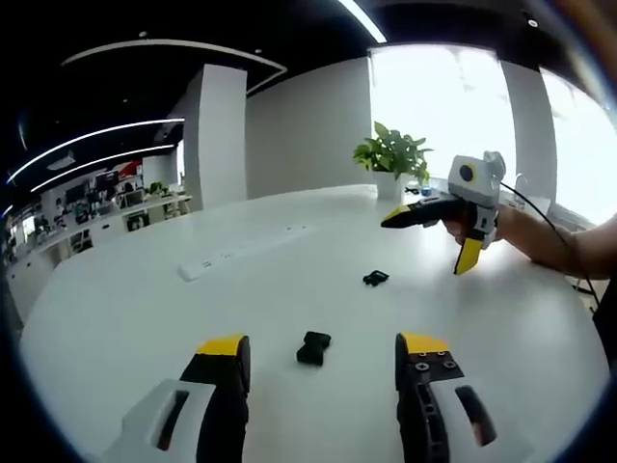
Input: Range to the spot at (363, 217)? I need it in cm. Number only.
Output: 51.8
Input: The spot at (374, 249) and the spot at (357, 273): which of them is farther from the lens?
Output: spot at (374, 249)
Input: For the log: distance between the spot at (157, 277) and the spot at (357, 287)? I need it in cm. Number only.
Output: 27.1
Input: Of the spot at (157, 277) and the spot at (391, 204), which has the smaller depth?
Output: spot at (157, 277)
Input: distance from camera to the spot at (372, 102)? I need it in cm. Number only.
Output: 198.6
